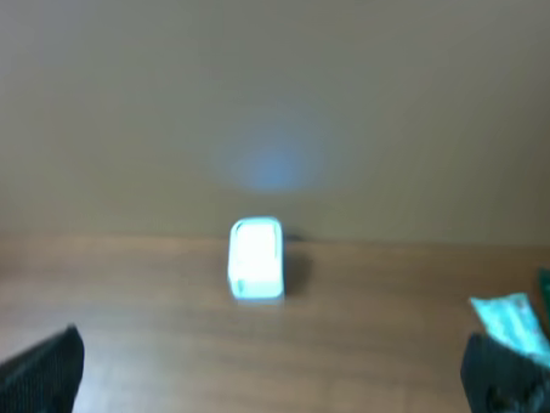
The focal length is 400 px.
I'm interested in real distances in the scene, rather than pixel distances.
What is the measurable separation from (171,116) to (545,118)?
56.6 centimetres

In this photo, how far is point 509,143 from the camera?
1.930 feet

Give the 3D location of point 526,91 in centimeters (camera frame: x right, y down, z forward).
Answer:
(34.3, -15.7, 53.4)

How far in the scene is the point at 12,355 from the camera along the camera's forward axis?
0.653m

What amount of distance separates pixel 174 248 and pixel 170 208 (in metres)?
0.086

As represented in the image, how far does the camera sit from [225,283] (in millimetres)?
723

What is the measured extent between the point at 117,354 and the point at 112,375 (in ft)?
0.126

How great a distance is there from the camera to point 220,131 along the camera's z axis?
662mm

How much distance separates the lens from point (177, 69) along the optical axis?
60.2 centimetres

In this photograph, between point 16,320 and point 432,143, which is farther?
point 16,320

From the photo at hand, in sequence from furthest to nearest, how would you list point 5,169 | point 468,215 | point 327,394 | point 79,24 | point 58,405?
1. point 5,169
2. point 468,215
3. point 79,24
4. point 327,394
5. point 58,405

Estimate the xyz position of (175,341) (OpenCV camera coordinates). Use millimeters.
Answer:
(-161, 219, 635)

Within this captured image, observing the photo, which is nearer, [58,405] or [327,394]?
[58,405]

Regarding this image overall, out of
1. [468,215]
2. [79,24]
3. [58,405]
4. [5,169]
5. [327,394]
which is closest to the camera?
[58,405]

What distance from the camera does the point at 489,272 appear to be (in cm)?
66.6

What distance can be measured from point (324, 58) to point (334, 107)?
7.5 cm

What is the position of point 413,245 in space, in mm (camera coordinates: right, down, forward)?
(259, 74, 737)

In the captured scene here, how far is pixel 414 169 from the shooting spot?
644 millimetres

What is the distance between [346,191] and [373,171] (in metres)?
0.061

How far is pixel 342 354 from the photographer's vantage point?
58.2cm

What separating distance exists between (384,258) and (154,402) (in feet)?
1.469

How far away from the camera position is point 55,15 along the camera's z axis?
22.73 inches

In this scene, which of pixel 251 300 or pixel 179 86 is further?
pixel 251 300
